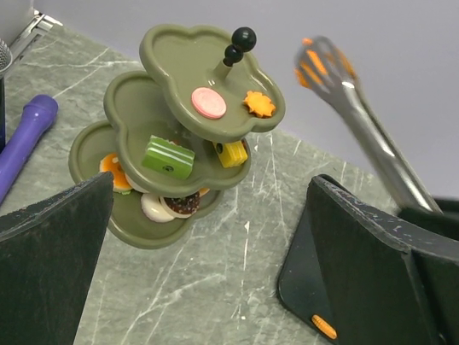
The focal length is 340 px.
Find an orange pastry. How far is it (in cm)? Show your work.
Position in the image: (125, 187)
Edge pixels: (105, 156), (122, 193)
Span in the image = √((122 - 105)² + (193 - 156)²) = 41 px
True span ≈ 6.7 cm
Depth = focal length · true span / span in the image = 340 · 6.7 / 41 = 55.6 cm
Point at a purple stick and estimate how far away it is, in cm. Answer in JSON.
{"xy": [40, 110], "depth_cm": 53.0}
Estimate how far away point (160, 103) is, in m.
0.520
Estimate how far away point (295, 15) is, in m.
0.623
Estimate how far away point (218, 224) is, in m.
0.622
